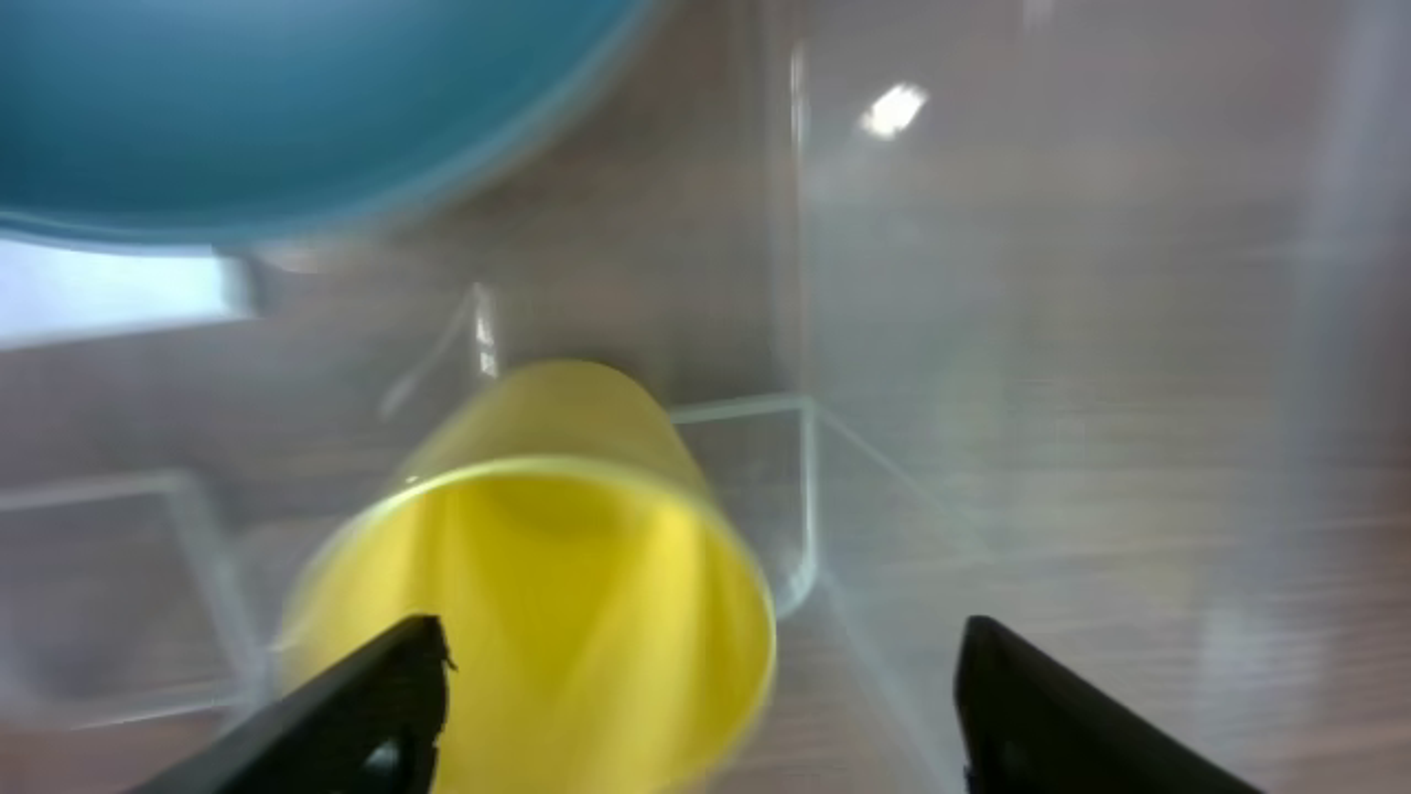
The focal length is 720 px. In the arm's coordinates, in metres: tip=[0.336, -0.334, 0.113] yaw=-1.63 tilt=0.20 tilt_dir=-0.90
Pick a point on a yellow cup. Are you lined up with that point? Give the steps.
Yellow cup: at (545, 537)
Going straight down, the gripper lands at: (647, 406)
Offset right in the image ≈ -0.027 m
Offset up in the image ≈ -0.029 m
Image right, in the arm's axes = (cos(yaw), sin(yaw)) = (cos(-1.63), sin(-1.63)) = (-0.059, -0.998)
Image up, in the arm's axes = (-sin(yaw), cos(yaw)) = (0.998, -0.059)
Move = offset right · image right + offset up · image up = -0.027 · (-0.059, -0.998) + (-0.029) · (0.998, -0.059) = (-0.027, 0.029) m
Goal = tip + move = (0.336, -0.334) + (-0.027, 0.029) = (0.309, -0.305) m
Distance to move = √((-0.027)² + 0.029²) = 0.040 m
Lined up (within 0.02 m)? 0.040 ≥ 0.02, so no
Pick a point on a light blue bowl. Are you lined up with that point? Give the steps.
Light blue bowl: at (217, 120)
Going straight down, the gripper lands at: (647, 406)
Offset right in the image ≈ -0.082 m
Offset up in the image ≈ 0.069 m
Image right, in the arm's axes = (cos(yaw), sin(yaw)) = (cos(-1.63), sin(-1.63)) = (-0.059, -0.998)
Image up, in the arm's axes = (-sin(yaw), cos(yaw)) = (0.998, -0.059)
Move = offset right · image right + offset up · image up = -0.082 · (-0.059, -0.998) + 0.069 · (0.998, -0.059) = (0.074, 0.078) m
Goal = tip + move = (0.336, -0.334) + (0.074, 0.078) = (0.410, -0.256) m
Distance to move = √(0.074² + 0.078²) = 0.108 m
Lined up (within 0.02 m)? 0.108 ≥ 0.02, so no
